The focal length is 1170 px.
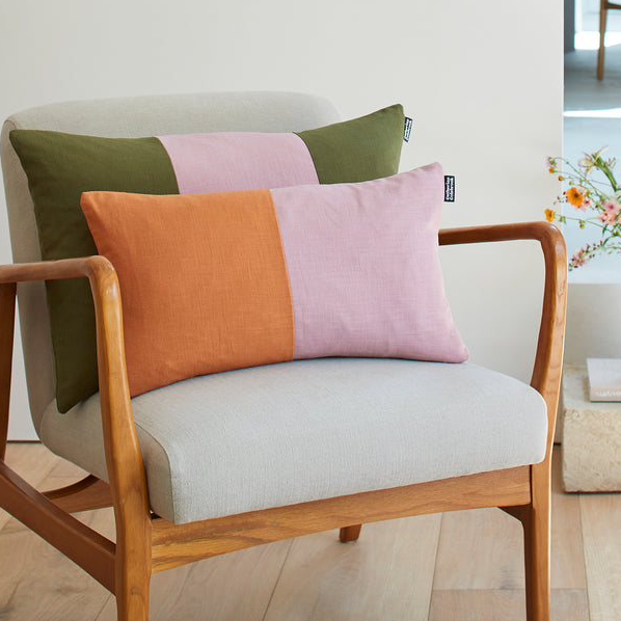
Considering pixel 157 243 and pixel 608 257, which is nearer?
pixel 157 243

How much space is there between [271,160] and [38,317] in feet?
1.44

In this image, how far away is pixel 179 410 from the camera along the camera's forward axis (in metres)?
1.49

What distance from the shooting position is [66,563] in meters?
2.10

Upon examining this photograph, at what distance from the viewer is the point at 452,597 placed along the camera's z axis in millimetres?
1953

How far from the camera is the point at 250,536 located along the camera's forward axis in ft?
4.89

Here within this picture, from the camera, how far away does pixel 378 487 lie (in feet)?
4.91

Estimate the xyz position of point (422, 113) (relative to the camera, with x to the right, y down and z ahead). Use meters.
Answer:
(0.25, -0.44, 2.61)

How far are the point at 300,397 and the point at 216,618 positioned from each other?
550mm

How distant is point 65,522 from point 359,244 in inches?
22.4

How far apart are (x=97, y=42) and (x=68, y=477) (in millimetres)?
971

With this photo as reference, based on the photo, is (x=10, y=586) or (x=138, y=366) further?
(x=10, y=586)

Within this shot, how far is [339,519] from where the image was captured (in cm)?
153

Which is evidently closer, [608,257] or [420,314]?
[420,314]

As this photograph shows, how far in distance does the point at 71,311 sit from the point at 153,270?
0.19 metres

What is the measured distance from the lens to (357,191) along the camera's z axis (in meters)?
1.74

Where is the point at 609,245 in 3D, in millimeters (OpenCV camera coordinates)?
(688, -149, 2711)

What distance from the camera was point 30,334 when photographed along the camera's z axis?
1819 mm

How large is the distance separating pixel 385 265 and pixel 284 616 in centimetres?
62

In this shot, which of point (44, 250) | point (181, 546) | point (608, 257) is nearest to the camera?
point (181, 546)

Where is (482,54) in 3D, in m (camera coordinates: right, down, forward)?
(0.38, -0.56, 2.58)

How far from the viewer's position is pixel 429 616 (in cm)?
189

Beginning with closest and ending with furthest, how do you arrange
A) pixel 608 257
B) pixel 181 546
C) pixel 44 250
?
pixel 181 546 → pixel 44 250 → pixel 608 257
